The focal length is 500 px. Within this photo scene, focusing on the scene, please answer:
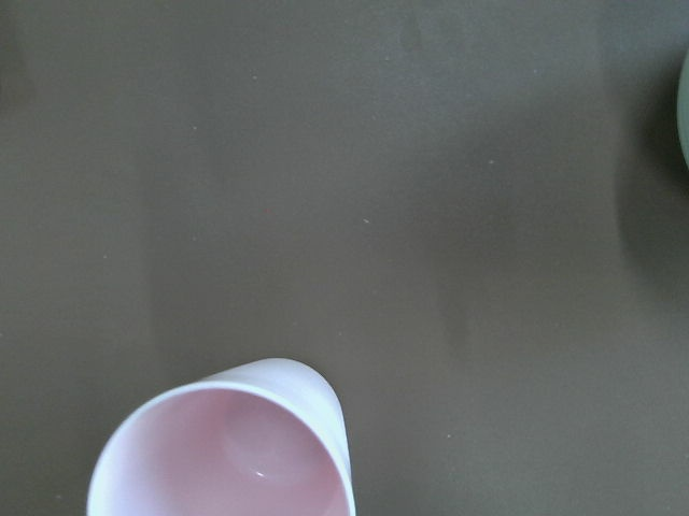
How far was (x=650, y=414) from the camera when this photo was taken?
0.210m

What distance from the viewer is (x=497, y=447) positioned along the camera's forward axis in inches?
8.46

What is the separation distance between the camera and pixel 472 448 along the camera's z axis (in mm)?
216

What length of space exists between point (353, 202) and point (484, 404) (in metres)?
0.105

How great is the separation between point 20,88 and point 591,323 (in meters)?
0.278

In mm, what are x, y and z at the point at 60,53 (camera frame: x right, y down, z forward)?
(-132, -94, 229)

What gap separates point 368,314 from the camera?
0.219 meters

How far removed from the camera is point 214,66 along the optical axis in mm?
224

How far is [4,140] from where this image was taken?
23.1 cm

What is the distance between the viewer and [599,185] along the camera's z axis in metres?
0.211

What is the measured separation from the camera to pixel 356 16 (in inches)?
8.63

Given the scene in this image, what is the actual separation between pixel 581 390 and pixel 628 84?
13.2cm

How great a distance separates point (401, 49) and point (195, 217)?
0.386 feet

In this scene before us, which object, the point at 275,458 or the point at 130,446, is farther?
the point at 275,458

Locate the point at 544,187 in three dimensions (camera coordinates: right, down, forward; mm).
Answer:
(85, -30, 213)

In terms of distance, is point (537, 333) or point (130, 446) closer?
point (130, 446)

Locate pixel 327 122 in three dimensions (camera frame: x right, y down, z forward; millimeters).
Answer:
(-8, -60, 220)

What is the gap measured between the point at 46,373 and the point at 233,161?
131 mm

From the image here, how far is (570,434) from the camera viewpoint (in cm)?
21.3

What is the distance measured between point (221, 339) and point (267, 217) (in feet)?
0.192
